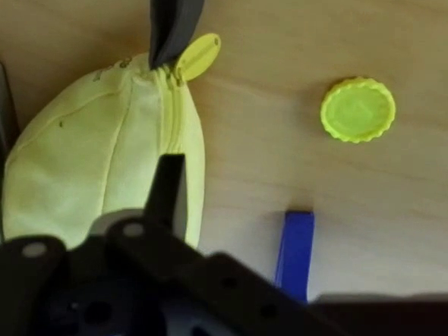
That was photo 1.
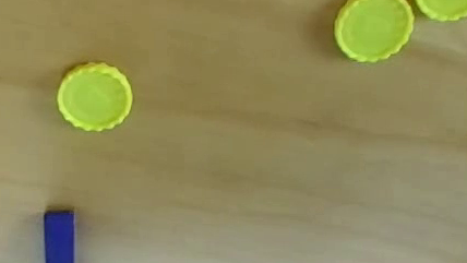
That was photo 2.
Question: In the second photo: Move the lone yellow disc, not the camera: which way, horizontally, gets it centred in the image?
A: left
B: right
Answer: B: right

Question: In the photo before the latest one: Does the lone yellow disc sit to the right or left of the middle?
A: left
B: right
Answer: B: right

